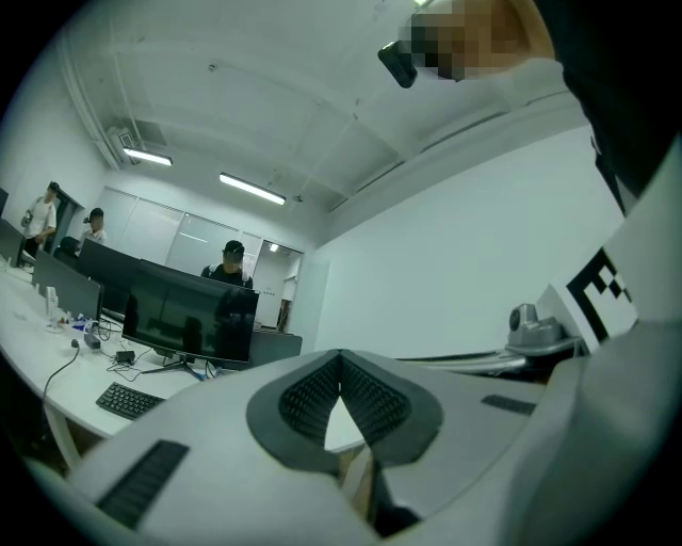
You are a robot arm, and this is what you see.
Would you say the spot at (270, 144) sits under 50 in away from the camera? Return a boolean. false
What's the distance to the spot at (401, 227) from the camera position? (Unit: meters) Approximately 1.63 m.
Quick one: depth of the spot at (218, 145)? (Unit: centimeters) Looks like 206 cm.
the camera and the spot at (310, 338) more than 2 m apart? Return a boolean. true
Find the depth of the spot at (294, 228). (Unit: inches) Roughly 131 in from the viewpoint.
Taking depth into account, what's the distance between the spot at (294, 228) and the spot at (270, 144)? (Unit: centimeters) Roughly 170 cm in a straight line.
